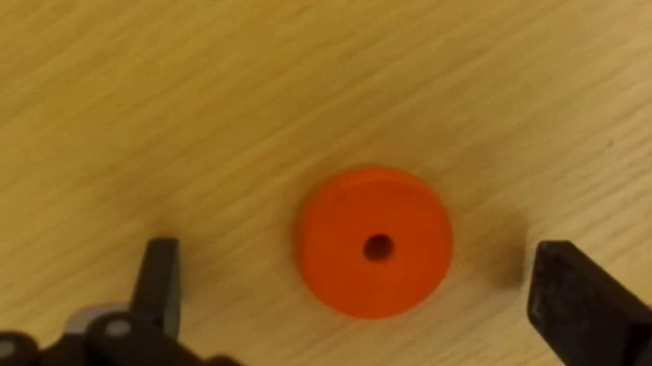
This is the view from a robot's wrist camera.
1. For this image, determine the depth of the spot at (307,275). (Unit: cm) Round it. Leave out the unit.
15
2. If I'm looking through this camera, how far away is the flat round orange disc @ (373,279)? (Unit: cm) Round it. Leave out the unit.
15
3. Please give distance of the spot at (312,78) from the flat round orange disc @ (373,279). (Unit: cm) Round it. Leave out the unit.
5
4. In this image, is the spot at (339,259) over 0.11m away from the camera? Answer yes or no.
Yes.
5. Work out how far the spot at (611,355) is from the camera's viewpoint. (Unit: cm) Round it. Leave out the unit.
14
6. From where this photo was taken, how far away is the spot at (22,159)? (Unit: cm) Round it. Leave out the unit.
14
